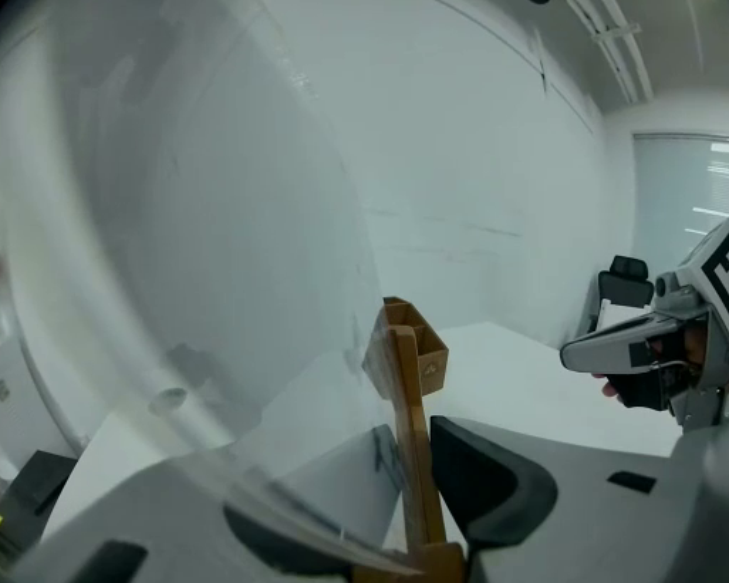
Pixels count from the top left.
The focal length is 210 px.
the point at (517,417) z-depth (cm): 22.0
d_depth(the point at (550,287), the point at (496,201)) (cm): 26.8
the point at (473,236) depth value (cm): 74.7
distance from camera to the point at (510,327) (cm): 94.3
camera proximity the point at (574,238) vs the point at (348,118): point at (348,118)
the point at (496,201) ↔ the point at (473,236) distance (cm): 20.5
